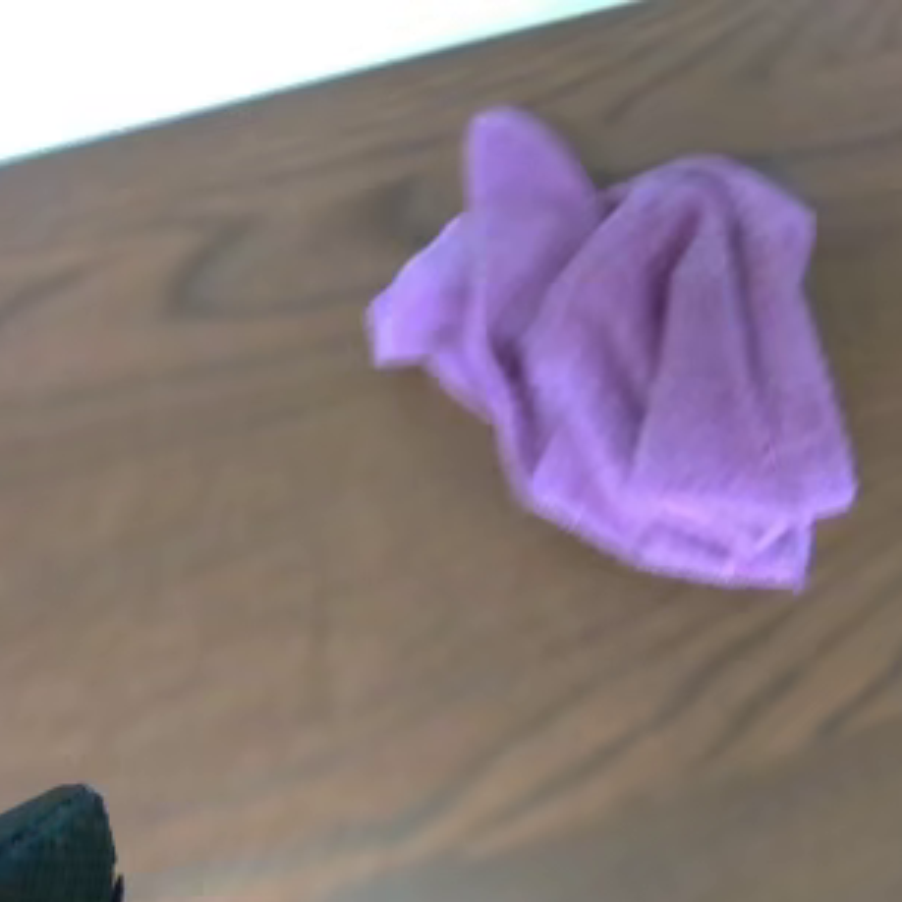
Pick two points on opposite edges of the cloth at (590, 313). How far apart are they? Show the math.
True size ~ 17.6 cm
Edge pixels: (441, 233), (851, 455)
Size in pixels = sqrt((851 - 441)**2 + (455 - 233)**2) = 466 px
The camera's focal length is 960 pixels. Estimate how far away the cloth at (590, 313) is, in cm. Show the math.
Depth = focal length * true size / size in pixels = 960 * 17.6 / 466 = 36.3 cm
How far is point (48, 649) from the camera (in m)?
0.373
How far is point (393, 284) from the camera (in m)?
0.381
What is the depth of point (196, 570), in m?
0.382
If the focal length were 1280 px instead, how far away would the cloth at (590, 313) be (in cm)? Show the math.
Depth = focal length * true size / size in pixels = 1280 * 17.6 / 466 = 48.3 cm
